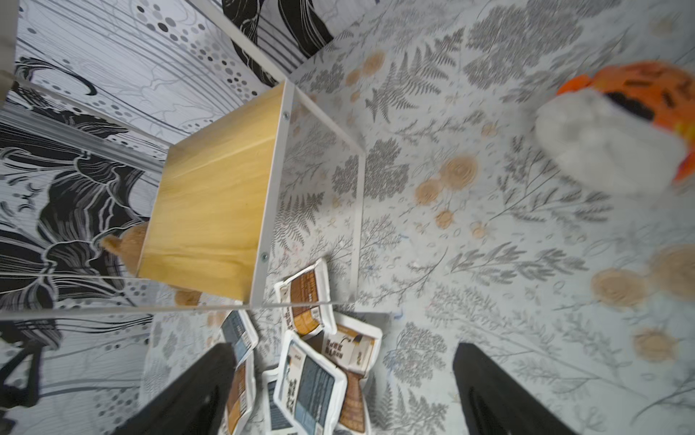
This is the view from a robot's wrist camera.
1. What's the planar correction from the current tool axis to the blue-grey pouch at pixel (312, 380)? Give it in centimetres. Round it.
The alignment correction needed for the blue-grey pouch at pixel (312, 380) in the gripper frame is 4 cm left and 21 cm down.
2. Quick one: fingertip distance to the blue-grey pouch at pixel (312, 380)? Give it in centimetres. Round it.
The fingertips are 25 cm from the blue-grey pouch at pixel (312, 380).
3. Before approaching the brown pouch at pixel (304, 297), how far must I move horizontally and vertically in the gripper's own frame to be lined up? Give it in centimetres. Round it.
The alignment correction needed for the brown pouch at pixel (304, 297) in gripper coordinates is 6 cm left and 16 cm down.
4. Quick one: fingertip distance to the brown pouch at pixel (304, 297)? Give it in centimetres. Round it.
The fingertips are 26 cm from the brown pouch at pixel (304, 297).
